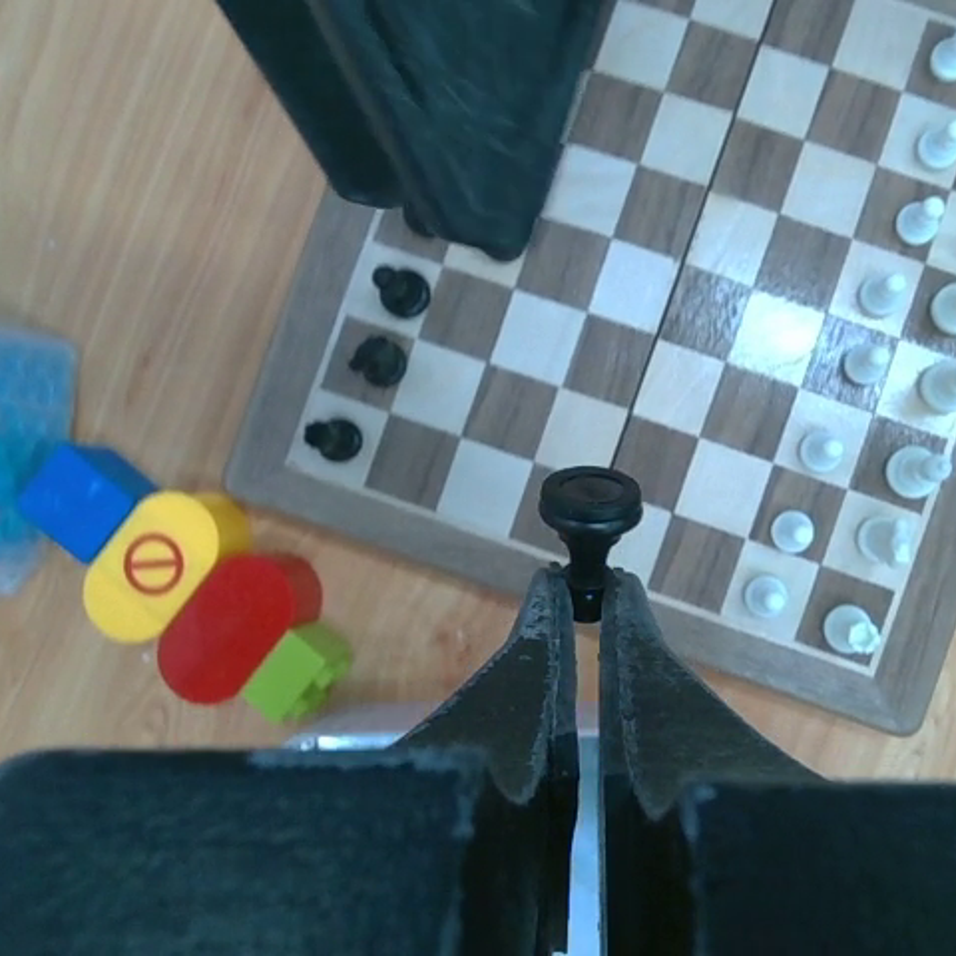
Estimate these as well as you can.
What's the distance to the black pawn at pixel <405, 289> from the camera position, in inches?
Approx. 12.8 inches.

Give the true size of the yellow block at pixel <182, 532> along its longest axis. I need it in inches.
Approx. 2.7 inches.

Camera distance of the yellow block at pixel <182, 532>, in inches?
Approx. 13.0 inches.

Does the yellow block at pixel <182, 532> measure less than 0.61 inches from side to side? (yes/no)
No.

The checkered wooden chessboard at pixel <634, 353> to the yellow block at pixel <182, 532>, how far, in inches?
Approx. 7.4 inches.

